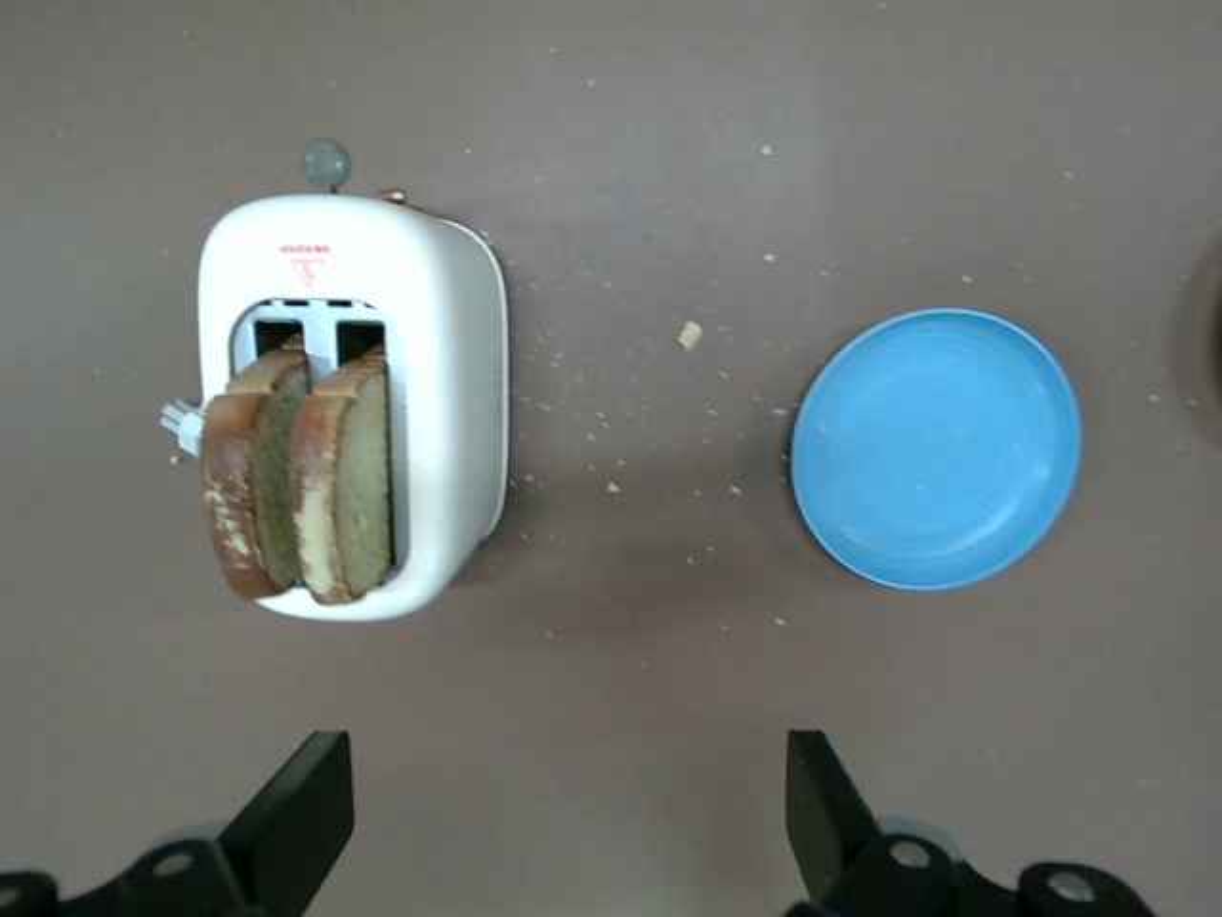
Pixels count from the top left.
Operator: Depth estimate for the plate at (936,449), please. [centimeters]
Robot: 52.6 centimeters
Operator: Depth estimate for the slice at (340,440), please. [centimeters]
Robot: 31.2 centimeters
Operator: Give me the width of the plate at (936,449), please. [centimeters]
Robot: 19.7 centimeters
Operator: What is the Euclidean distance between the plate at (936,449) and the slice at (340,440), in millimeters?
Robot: 406 millimeters
